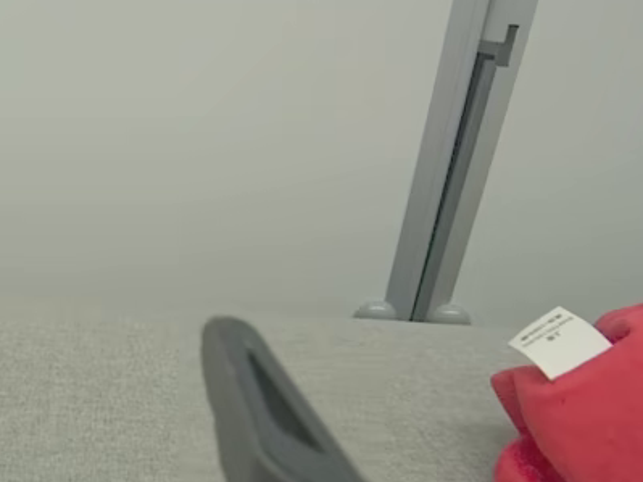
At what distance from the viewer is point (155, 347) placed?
0.411 metres

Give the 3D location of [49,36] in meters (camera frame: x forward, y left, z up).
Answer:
(0.645, 0.224, 0.176)

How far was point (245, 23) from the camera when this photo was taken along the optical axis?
0.680 meters

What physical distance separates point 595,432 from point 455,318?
20.46 inches

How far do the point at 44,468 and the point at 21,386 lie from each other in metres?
0.065

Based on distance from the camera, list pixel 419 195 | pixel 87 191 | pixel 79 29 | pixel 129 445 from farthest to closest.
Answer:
1. pixel 419 195
2. pixel 87 191
3. pixel 79 29
4. pixel 129 445

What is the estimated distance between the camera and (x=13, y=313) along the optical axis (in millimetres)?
427

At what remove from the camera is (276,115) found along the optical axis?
71.6 centimetres

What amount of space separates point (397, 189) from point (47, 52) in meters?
0.336

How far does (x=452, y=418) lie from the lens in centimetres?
38.8

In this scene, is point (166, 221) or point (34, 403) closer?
point (34, 403)

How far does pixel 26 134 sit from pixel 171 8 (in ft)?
0.543

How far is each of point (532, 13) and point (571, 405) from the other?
1.604 ft

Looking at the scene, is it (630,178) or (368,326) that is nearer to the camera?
(368,326)

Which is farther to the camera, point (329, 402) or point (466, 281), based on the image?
point (466, 281)

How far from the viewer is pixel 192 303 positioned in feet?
2.520

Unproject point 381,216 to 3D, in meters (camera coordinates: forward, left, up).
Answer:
(0.775, -0.050, 0.021)

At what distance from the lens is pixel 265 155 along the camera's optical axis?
72.8 cm

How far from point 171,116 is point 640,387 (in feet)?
1.564

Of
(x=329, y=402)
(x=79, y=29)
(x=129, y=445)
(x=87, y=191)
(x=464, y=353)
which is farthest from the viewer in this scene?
(x=87, y=191)

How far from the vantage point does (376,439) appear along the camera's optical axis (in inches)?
14.12

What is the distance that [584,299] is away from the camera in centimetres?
85.1

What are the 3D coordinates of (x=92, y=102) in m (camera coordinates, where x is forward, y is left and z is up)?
(0.674, 0.195, 0.123)
